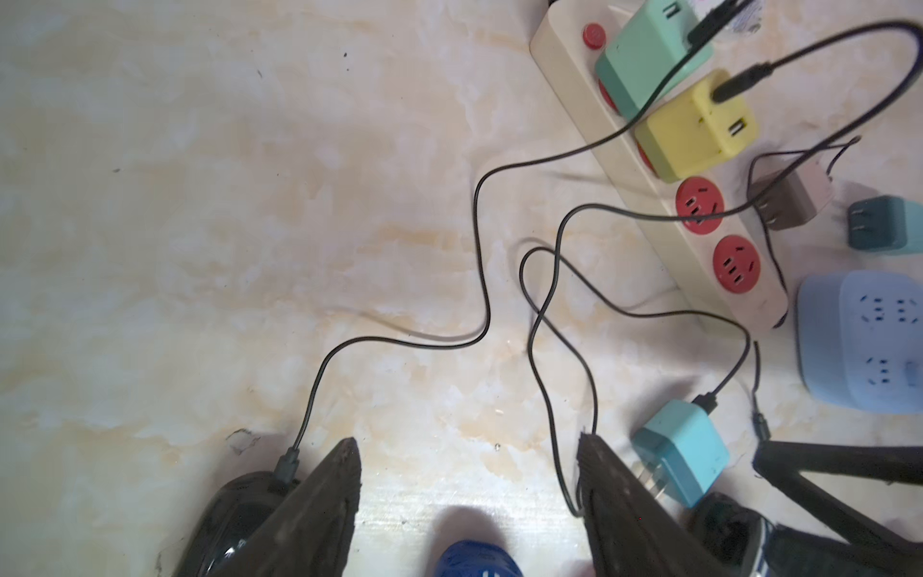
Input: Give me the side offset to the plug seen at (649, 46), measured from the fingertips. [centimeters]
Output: About 9.6 cm right.
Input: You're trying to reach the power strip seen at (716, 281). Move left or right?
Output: Going by the photo, right.
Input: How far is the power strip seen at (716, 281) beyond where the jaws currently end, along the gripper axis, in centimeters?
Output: 12.7 cm in the pointing direction.
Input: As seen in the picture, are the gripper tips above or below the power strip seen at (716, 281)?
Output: In the picture, the gripper tips are below the power strip seen at (716, 281).
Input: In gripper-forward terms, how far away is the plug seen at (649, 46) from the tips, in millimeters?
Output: Still 136 mm.
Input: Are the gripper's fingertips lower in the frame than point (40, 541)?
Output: No.
